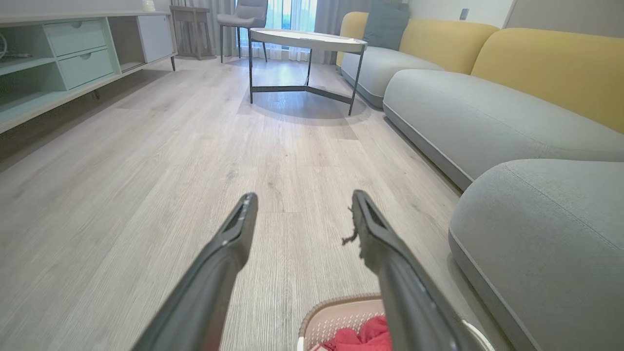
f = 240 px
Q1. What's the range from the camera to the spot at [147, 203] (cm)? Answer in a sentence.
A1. The estimated depth of the spot at [147, 203] from the camera is 77.6 cm.

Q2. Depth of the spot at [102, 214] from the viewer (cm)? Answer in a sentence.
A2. The spot at [102, 214] appears at a camera distance of 71.8 cm.

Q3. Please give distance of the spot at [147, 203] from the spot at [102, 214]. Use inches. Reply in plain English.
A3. Straight-line distance, the spot at [147, 203] to the spot at [102, 214]: 5.0 in.

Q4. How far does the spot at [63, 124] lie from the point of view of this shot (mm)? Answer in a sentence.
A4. The camera is separated from the spot at [63, 124] by 1189 mm.

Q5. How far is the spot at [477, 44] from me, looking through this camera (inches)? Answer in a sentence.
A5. The spot at [477, 44] lies at roughly 65.4 in from the camera.

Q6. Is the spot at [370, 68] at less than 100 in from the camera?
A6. yes

